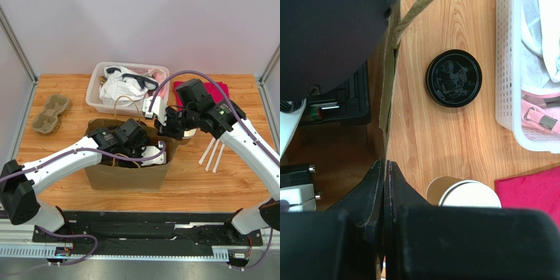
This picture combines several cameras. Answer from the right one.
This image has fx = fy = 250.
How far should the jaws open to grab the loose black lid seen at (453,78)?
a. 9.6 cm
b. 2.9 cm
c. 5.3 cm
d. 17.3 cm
a.
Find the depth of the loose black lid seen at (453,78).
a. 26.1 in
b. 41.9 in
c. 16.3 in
c.
